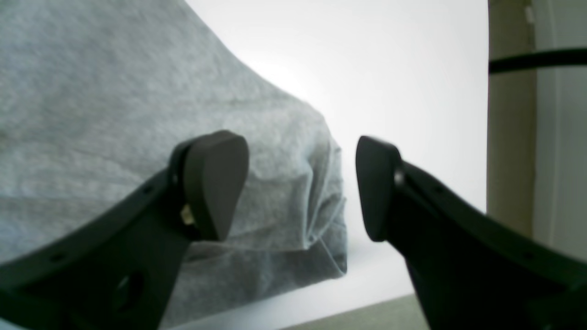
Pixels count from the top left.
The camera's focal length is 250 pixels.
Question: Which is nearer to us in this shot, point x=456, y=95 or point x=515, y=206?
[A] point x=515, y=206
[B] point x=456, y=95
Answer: B

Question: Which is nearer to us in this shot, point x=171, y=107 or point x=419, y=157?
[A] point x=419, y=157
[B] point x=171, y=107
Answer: B

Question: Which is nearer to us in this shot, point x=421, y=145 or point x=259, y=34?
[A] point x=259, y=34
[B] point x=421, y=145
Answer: A

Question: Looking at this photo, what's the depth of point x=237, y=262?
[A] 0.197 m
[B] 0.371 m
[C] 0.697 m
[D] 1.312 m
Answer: A

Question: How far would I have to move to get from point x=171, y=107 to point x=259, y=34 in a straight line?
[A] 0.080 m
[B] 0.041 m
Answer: A

